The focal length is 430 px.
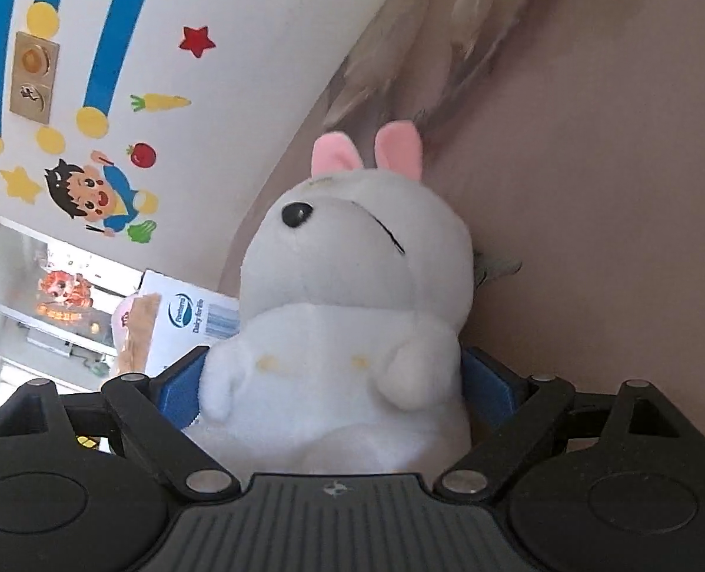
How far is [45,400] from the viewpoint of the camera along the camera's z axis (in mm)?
71

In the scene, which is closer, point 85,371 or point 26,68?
point 26,68

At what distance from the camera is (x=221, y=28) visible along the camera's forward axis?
50.6cm

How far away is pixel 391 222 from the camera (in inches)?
4.96

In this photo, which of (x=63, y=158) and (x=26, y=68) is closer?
(x=26, y=68)

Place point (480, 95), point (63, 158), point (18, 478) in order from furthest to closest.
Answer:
1. point (63, 158)
2. point (480, 95)
3. point (18, 478)

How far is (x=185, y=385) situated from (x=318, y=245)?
0.169 ft

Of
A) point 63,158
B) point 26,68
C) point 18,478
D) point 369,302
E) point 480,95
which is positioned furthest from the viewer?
point 63,158

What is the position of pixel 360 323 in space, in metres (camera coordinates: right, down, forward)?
(0.002, 0.010, 0.113)

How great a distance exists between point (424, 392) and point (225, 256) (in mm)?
848

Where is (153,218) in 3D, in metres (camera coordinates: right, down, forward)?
(-0.396, -0.130, 0.805)

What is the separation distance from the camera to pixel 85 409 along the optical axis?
0.254ft

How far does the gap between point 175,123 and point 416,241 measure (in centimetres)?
64.0

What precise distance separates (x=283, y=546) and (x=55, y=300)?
3.152 meters

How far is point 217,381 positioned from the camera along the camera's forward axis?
108 mm

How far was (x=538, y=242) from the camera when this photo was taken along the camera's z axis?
6.68 inches

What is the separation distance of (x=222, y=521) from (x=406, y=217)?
0.327ft

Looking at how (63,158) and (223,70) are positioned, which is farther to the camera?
(63,158)

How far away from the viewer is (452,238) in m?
0.136

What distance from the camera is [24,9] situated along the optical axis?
42.1 centimetres

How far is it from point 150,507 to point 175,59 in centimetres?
65.0

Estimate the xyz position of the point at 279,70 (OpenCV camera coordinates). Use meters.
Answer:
(-0.103, -0.305, 0.565)

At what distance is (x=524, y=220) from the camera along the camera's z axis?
181mm
